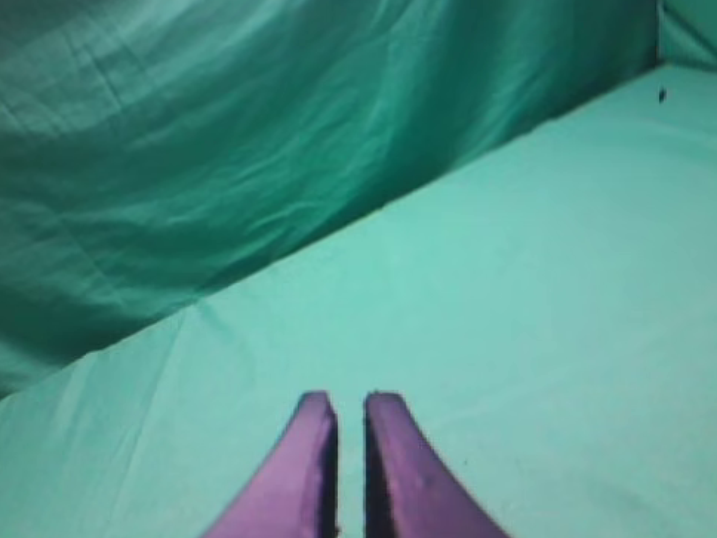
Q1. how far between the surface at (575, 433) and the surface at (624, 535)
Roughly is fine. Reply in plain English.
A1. I get 6 centimetres.

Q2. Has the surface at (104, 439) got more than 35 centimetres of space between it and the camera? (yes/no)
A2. Yes.

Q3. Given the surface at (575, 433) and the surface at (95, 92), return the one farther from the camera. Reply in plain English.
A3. The surface at (95, 92) is the farther one.

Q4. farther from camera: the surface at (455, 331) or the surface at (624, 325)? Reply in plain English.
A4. Farther: the surface at (455, 331)

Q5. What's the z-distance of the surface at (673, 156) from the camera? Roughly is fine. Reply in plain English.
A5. Roughly 52 centimetres from the viewpoint.

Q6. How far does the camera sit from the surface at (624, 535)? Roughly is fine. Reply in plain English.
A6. 29 centimetres.

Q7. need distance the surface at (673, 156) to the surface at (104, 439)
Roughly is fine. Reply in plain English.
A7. My estimate is 50 centimetres.

